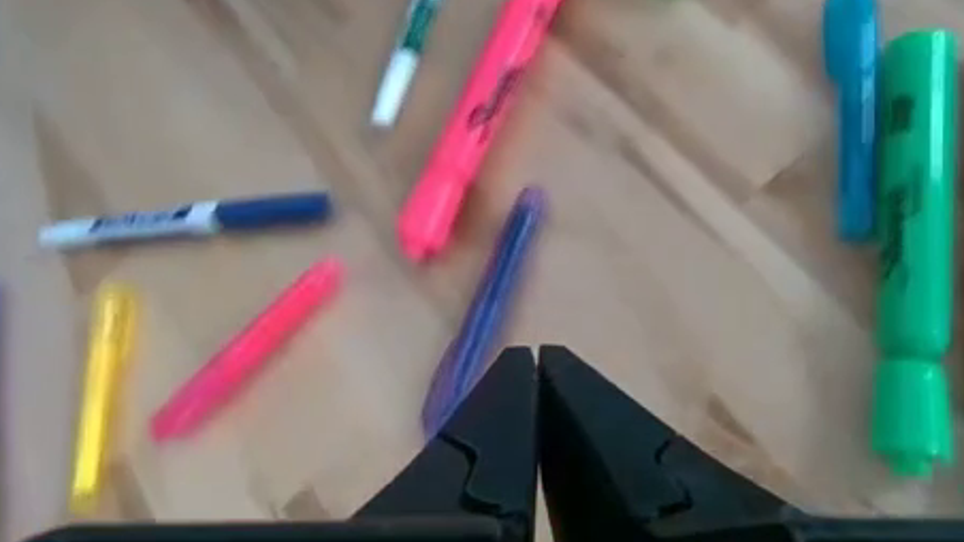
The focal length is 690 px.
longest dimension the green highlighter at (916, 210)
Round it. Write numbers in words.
Twelve centimetres
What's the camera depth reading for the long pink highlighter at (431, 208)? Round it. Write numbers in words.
Twenty-three centimetres
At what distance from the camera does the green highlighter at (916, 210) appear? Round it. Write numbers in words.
Eighteen centimetres
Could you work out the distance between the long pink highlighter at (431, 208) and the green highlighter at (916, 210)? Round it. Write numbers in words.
Fourteen centimetres
